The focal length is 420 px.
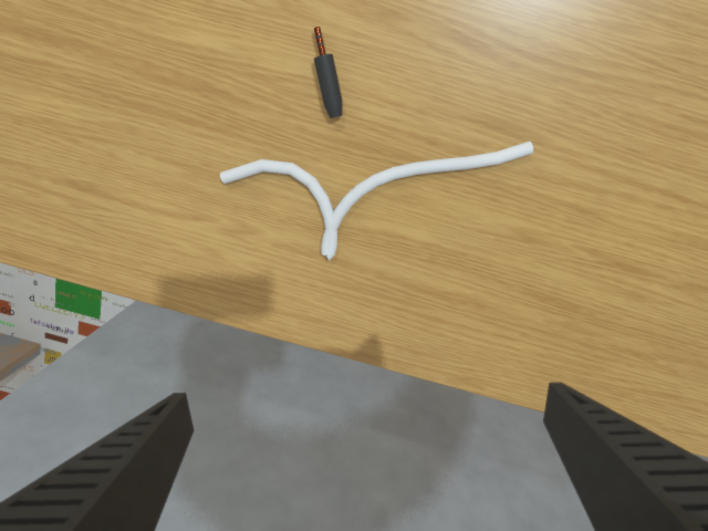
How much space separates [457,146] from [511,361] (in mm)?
145

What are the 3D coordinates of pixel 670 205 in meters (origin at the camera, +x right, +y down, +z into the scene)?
(0.180, -0.034, 0.237)

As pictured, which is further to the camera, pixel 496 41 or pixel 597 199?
pixel 597 199

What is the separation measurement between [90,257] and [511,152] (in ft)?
0.877

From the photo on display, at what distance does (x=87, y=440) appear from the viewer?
560mm

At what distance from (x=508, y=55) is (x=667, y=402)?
0.809 feet

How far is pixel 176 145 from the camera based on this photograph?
24.4cm

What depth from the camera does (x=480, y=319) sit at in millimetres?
268

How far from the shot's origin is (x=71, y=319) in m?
1.307

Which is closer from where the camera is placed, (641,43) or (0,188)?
(641,43)

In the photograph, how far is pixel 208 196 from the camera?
0.253m

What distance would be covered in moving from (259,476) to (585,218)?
538 mm

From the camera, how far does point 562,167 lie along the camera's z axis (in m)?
0.234

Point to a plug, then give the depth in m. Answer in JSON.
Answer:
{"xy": [328, 79], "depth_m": 0.217}

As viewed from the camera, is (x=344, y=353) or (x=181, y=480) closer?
(x=344, y=353)

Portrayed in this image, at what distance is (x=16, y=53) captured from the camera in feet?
0.764

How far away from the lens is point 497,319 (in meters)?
0.267

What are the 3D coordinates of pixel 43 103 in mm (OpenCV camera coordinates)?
(-179, -94, 241)
